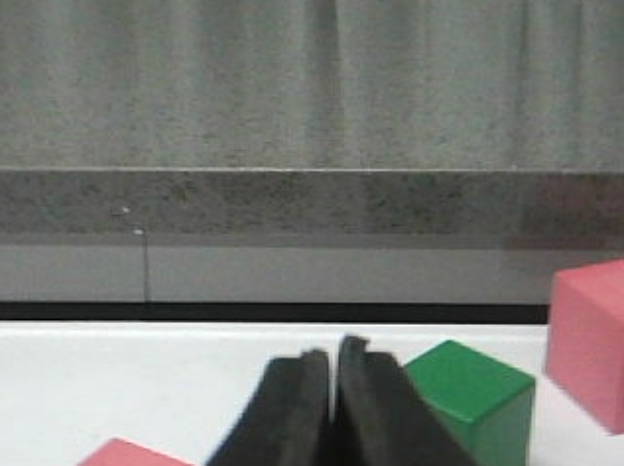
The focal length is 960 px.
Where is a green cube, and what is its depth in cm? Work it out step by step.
Position in the image: (479, 396)
Endpoints: (439, 347), (526, 442)
Size in the image = √((526 − 439)² + (442 − 347)²) = 129 px
True size ≈ 5.5 cm
Distance from the camera = focal length × true size / size in the image = 960 × 5.5 / 129 = 40.9 cm
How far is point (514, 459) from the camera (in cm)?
42.3
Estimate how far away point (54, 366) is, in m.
0.52
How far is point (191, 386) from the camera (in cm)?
50.2
